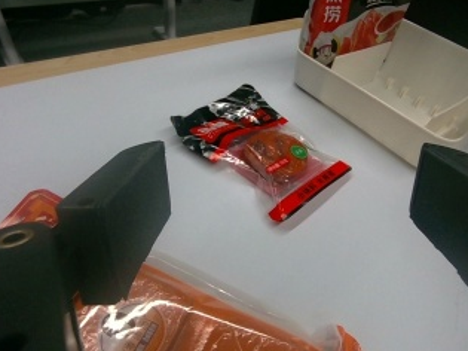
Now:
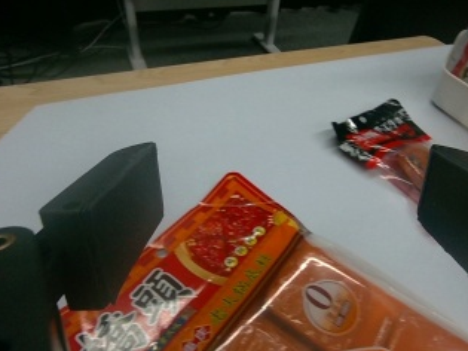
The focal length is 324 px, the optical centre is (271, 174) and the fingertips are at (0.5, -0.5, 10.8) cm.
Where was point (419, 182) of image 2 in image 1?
[262, 169]
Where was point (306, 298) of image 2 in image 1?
[102, 330]
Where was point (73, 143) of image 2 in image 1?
out of view
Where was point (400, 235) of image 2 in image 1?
[244, 231]
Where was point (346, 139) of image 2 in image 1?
[190, 133]
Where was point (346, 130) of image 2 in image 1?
[193, 123]
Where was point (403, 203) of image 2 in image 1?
[250, 193]
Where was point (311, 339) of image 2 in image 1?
out of view
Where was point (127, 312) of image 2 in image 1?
out of view
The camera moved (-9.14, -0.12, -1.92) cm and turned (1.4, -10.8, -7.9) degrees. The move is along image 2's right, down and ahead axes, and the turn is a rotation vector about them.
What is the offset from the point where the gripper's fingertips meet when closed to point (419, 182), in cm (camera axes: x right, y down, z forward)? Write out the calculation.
Match in image 1: (262, 169)
Lens distortion: small
Without the rotation = (262, 169) rotated by (-1.4, 10.8, 7.9) degrees = (324, 180)
Parallax in x = 324 - 419 = -95 px
Pixels from centre = 324 - 271 = 53 px
Depth = (focal length · move right - pixels from centre · move ahead) / parallax = (324 · (-9.14) - 53 · (-1.92)) / (-95) = (-2961.36 - (-101.76)) / (-95) = -2859.6 / (-95) = 30.1 cm
Right of the camera = (x - centre x) · depth / focal length = (419 - 271) · 30.1 / 324 = 13.7 cm
Down from the camera = (y - centre y) · depth / focal length = (182 - 174) · 30.1 / 324 = 0.7 cm
From the fingertips = (right, down, depth) - fingertips = (13.7, 0.7, 30.1) - (0.5, -0.5, 10.8) = (13.2, 1.2, 19.3) cm
Is that point where the fingertips would close? no
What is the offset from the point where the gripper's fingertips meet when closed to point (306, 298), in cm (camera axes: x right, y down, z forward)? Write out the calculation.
Match in image 1: (102, 330)
Lens distortion: small
Without the rotation = (102, 330) rotated by (-1.4, 10.8, 7.9) degrees = (154, 308)
Parallax in x = 154 - 306 = -152 px
Pixels from centre = 154 - 271 = -117 px
Depth = (focal length · move right - pixels from centre · move ahead) / parallax = (324 · (-9.14) - (-117) · (-1.92)) / (-152) = (-2961.36 - 224.64) / (-152) = -3186 / (-152) = 21.0 cm
Right of the camera = (x - centre x) · depth / focal length = (306 - 271) · 21.0 / 324 = 2.3 cm
Down from the camera = (y - centre y) · depth / focal length = (298 - 174) · 21.0 / 324 = 8.0 cm
From the fingertips = (right, down, depth) - fingertips = (2.3, 8.0, 21.0) - (0.5, -0.5, 10.8) = (1.8, 8.5, 10.2) cm
Is that point where the fingertips would close? no
